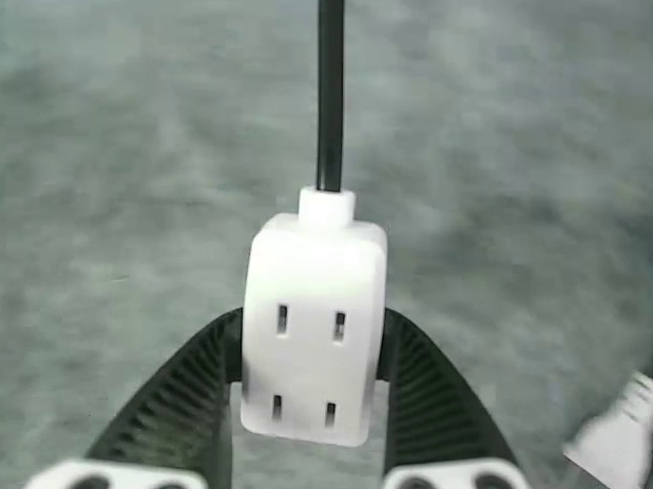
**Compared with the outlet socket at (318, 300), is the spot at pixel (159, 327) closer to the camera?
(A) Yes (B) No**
(B) No

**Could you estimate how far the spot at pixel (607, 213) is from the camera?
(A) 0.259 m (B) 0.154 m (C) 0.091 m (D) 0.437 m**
(B) 0.154 m

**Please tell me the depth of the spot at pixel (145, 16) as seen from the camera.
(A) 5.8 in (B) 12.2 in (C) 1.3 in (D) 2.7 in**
(A) 5.8 in

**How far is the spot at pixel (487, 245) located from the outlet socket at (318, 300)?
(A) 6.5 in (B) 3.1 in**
(B) 3.1 in

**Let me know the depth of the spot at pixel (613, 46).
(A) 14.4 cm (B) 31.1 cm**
(A) 14.4 cm

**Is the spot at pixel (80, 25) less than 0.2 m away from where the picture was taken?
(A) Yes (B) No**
(A) Yes

